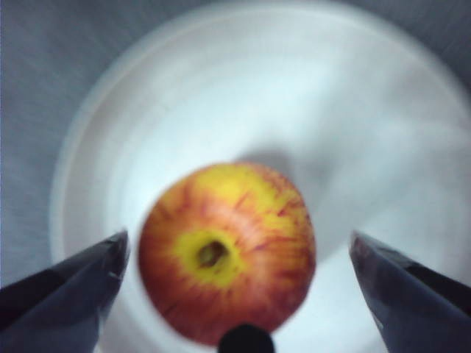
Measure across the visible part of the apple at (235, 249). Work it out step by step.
Real size ≈ 6.2 cm
Edges: (140, 272), (313, 231)
Apparent size = √((313 − 140)² + (272 − 231)²) = 178 px
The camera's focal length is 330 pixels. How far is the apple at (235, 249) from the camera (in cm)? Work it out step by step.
Depth = focal length × real size ÷ apparent size = 330 × 6.2 ÷ 178 = 11.5 cm
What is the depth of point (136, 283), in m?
0.175
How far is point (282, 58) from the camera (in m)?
0.162
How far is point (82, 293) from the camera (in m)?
0.098
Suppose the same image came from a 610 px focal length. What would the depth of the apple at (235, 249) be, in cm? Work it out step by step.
Depth = focal length × real size ÷ apparent size = 610 × 6.2 ÷ 178 = 21.2 cm
